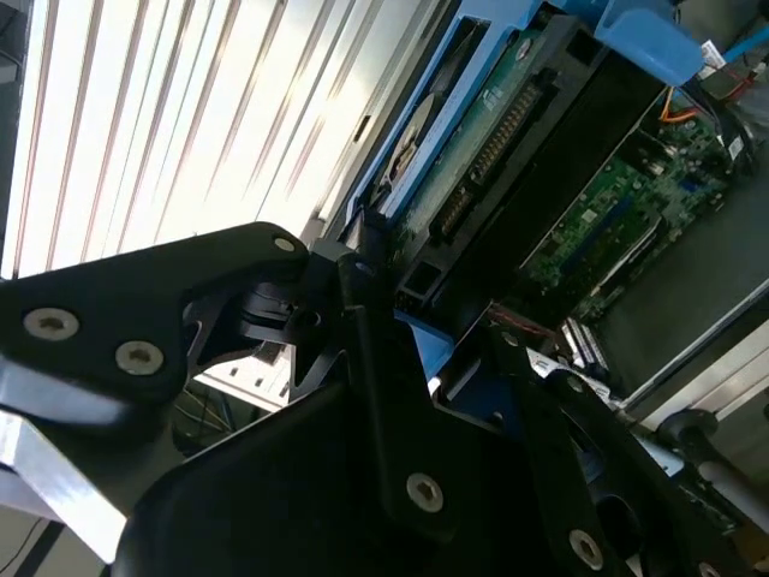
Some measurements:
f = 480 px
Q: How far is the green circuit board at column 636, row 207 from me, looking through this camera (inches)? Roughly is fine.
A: ~19 inches
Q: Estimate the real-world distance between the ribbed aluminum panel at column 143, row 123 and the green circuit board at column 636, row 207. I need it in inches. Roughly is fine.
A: ~21 inches
